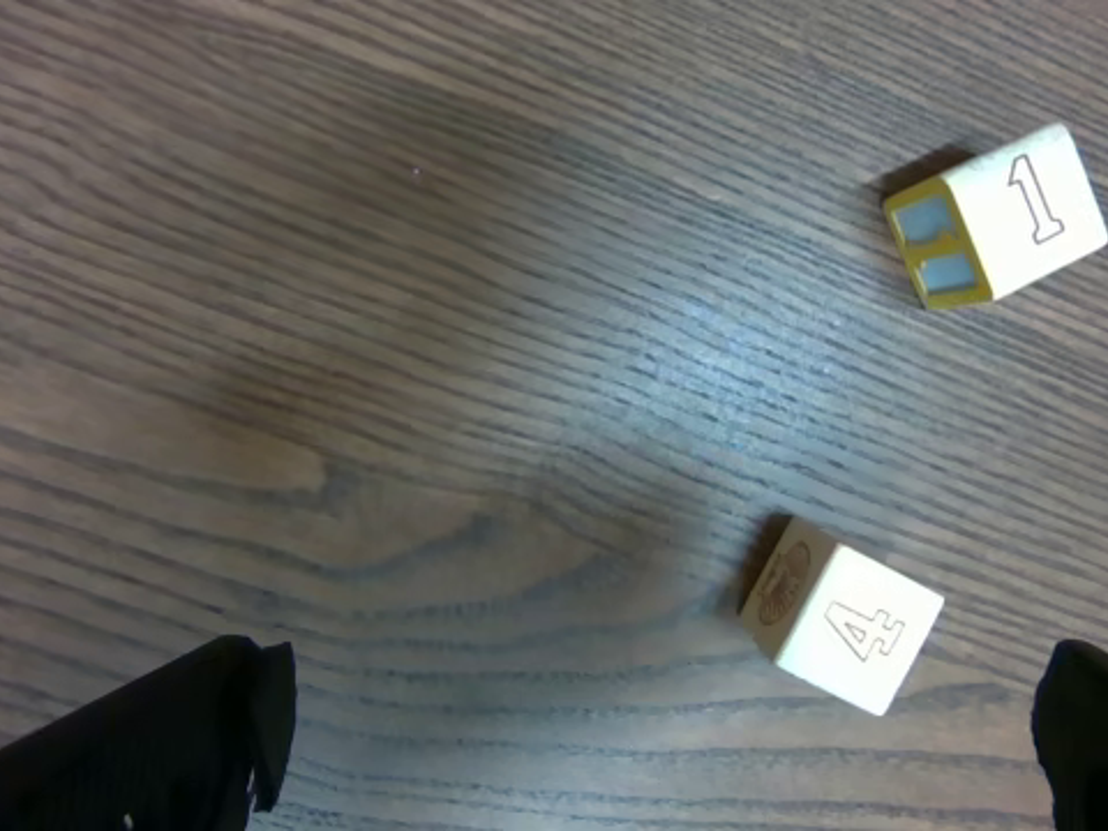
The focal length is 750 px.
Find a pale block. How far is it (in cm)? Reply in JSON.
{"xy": [841, 615], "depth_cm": 16.3}
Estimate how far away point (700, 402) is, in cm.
18.6
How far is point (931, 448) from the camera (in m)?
0.195
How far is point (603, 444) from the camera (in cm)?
18.3
